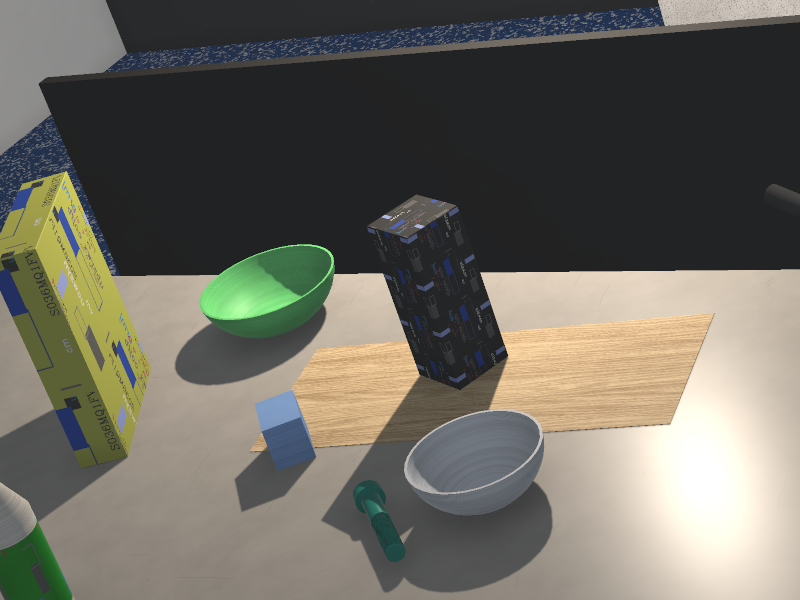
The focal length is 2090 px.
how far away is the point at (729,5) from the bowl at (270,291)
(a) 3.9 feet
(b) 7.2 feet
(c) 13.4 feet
a
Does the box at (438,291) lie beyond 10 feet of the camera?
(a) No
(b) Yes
a
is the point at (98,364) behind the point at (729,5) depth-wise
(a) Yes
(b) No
b
